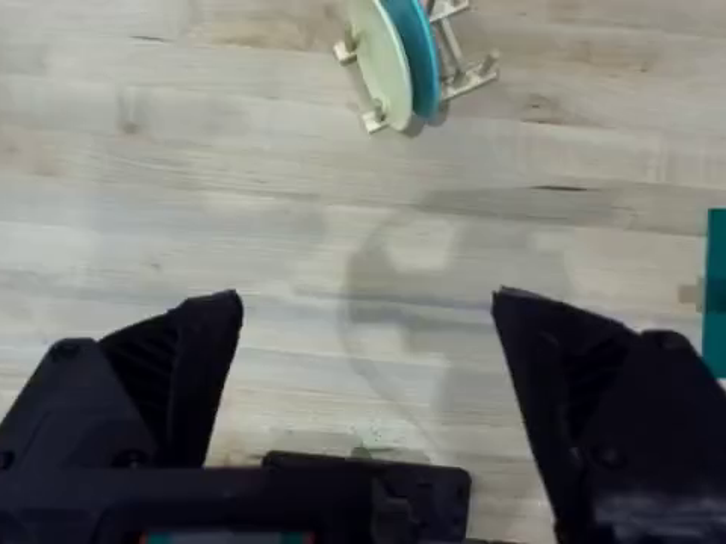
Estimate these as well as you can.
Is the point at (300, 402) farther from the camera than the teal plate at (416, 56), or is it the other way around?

point at (300, 402)

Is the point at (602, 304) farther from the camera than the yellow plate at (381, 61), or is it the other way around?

point at (602, 304)

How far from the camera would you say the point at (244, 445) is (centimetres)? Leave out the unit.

54.0

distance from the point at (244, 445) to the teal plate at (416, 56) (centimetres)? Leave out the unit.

38.6

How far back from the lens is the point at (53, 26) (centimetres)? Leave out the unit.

50.9

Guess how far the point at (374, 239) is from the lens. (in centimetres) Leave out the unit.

52.1

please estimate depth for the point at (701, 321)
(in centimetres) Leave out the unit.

52.3

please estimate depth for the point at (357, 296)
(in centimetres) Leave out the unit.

52.6

